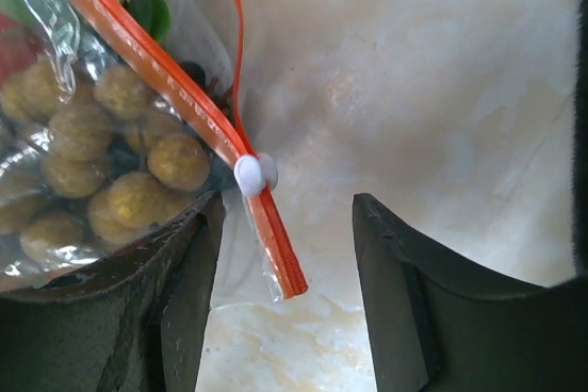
> Is the bag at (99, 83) positioned less than 0.2 m from the arm's fingertips?
Yes
